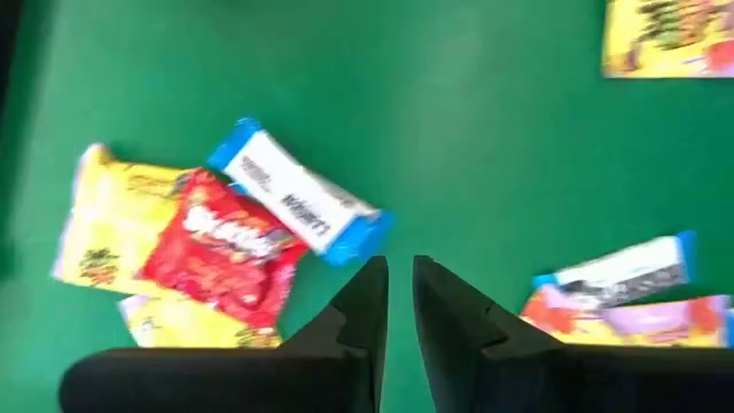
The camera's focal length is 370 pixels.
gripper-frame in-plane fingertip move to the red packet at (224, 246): left: 3.7 inches / down: 1.5 inches
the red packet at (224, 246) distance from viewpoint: 8.4 inches
